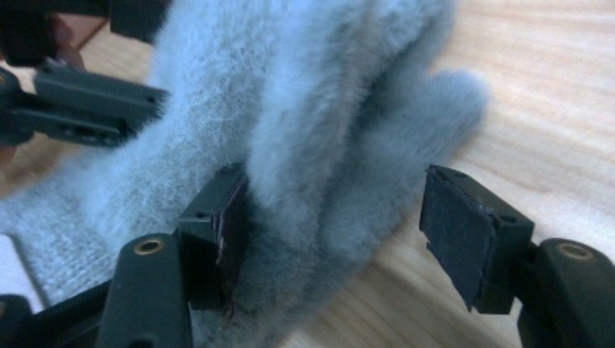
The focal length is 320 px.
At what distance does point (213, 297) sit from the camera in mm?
71

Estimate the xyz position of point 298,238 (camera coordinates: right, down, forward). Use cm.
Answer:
(-0.2, 1.8, 8.8)

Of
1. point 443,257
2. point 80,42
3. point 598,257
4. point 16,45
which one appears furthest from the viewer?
point 80,42

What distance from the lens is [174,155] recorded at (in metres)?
0.088

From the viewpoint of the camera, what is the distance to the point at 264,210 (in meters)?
0.087

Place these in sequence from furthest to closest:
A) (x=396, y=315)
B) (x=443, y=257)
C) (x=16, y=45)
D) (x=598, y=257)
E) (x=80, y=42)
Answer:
1. (x=80, y=42)
2. (x=16, y=45)
3. (x=396, y=315)
4. (x=443, y=257)
5. (x=598, y=257)

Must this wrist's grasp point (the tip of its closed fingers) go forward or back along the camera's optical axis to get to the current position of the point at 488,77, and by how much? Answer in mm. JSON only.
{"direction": "forward", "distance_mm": 20}

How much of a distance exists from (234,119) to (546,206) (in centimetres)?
10.8

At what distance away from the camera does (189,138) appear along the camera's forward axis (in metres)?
0.087

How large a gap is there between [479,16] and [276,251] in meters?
0.144

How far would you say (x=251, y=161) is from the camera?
89 mm

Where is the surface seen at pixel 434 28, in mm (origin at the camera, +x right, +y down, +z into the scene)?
(53, -60, 128)

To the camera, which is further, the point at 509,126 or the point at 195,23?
the point at 509,126

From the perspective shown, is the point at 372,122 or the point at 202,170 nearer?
the point at 202,170

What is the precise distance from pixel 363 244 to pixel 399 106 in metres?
0.052

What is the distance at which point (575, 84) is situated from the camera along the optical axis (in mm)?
122

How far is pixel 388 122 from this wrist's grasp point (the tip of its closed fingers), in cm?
3.4

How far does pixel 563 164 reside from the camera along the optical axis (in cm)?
11.2

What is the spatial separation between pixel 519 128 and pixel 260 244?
10.8cm

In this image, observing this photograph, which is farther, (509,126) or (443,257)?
(509,126)

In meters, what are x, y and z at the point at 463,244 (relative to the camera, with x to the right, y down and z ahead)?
(0.038, 0.017, 0.075)

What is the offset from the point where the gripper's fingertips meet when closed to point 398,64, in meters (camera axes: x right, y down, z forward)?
(0.025, -0.049, 0.003)

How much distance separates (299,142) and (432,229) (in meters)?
0.046

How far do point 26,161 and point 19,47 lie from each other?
9.2 centimetres

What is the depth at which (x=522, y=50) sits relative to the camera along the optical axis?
0.134 metres

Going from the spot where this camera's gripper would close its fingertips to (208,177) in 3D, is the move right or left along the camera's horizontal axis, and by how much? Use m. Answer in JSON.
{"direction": "left", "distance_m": 0.037}

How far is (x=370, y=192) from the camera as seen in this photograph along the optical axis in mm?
101
